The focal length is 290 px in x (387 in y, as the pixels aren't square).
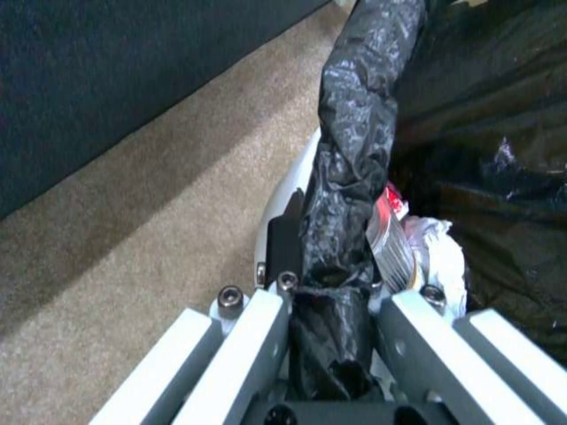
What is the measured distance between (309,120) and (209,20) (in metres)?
0.348

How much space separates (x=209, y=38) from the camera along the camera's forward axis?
0.247 m

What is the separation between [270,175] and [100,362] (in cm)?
31.8

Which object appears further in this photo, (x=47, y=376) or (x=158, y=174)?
(x=158, y=174)

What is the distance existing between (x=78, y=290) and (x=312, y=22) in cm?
57.9

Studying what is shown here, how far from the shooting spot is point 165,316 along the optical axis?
1.311 ft

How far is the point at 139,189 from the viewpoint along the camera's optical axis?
44.2 centimetres

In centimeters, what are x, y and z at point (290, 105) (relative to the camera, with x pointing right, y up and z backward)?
(1.4, 15.2, -56.4)

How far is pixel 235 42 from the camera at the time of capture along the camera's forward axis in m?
0.279

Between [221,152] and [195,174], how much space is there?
0.174 feet

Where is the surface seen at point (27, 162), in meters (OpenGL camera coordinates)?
(-0.171, 0.024, -0.192)

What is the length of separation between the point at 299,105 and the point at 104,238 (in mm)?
375

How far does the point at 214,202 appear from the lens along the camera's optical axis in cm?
46.9

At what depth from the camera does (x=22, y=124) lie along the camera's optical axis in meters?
0.174

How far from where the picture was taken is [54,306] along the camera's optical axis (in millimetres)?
367

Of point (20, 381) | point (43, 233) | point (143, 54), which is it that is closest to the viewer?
point (143, 54)

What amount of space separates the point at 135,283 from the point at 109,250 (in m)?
0.051

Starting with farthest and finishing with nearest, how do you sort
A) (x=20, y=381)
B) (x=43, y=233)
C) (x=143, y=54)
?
(x=43, y=233) → (x=20, y=381) → (x=143, y=54)

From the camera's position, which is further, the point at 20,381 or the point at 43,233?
the point at 43,233

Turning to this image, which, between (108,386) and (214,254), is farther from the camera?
(214,254)

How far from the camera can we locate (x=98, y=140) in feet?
0.734

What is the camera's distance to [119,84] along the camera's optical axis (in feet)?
0.675

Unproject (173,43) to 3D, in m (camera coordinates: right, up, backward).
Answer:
(-0.084, 0.095, -0.221)
